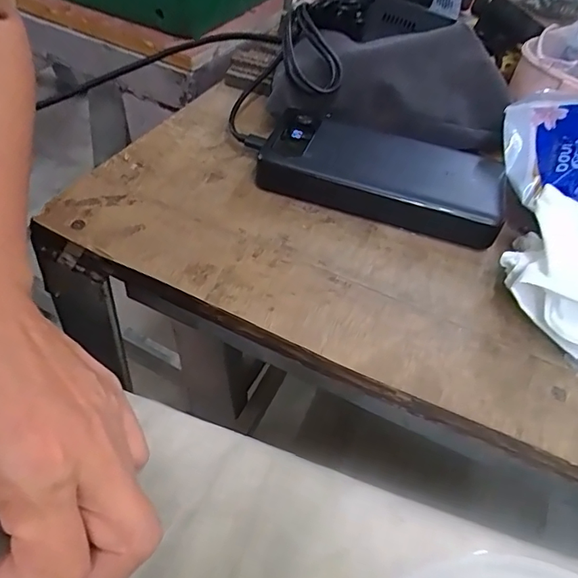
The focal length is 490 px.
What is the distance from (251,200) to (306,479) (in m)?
0.170

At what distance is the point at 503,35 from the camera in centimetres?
40.3

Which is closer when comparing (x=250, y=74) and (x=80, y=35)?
(x=250, y=74)

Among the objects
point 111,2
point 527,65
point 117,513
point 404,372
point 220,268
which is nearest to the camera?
point 117,513

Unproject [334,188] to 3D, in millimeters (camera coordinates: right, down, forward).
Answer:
(28, -62, 302)

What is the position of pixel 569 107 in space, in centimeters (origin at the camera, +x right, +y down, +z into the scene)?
(16.9, -11.0, 29.7)

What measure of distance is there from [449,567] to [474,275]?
0.156 metres

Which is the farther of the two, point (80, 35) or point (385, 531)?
point (80, 35)

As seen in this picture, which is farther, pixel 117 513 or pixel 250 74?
pixel 250 74

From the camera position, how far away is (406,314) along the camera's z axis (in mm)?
262

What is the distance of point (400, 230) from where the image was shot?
0.306 m

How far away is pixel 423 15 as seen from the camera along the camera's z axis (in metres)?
0.393

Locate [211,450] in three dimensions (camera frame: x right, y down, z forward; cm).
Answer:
(-3.7, 7.7, 23.4)

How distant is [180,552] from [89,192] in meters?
0.209

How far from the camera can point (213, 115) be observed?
0.372 m

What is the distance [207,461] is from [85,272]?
13.2 centimetres

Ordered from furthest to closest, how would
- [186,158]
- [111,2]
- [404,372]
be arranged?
[111,2] → [186,158] → [404,372]

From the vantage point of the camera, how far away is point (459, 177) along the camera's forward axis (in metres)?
0.311

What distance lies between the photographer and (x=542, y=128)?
1.031 ft

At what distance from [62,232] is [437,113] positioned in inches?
10.58

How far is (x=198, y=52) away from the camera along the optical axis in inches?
20.00

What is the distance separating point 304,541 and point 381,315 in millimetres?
115

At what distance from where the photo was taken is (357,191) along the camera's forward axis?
0.298 meters
